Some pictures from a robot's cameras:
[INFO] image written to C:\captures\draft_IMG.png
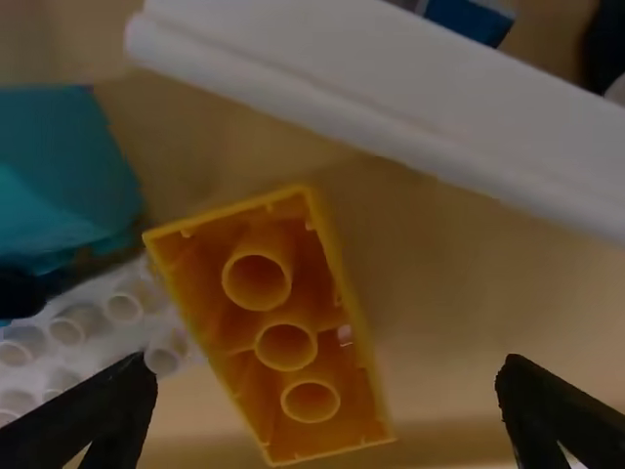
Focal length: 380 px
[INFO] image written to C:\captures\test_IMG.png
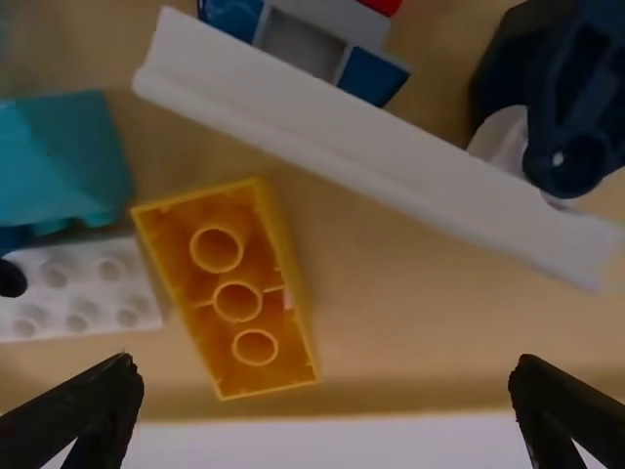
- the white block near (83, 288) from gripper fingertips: 3 in.
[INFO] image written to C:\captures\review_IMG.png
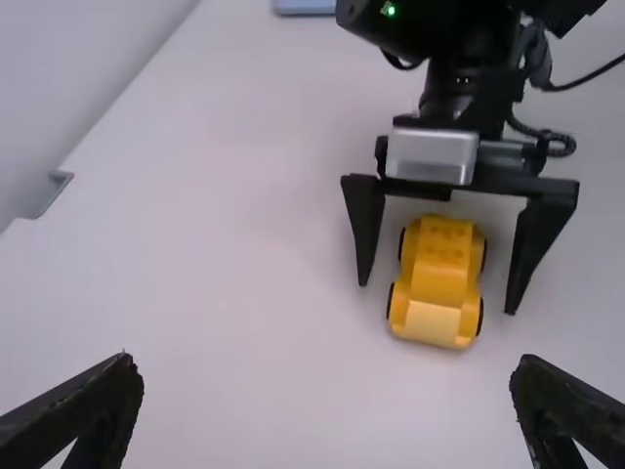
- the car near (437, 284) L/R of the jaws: Right.
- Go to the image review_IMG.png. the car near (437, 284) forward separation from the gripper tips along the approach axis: 5 in.
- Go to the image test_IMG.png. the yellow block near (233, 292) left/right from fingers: Left by 1 in.
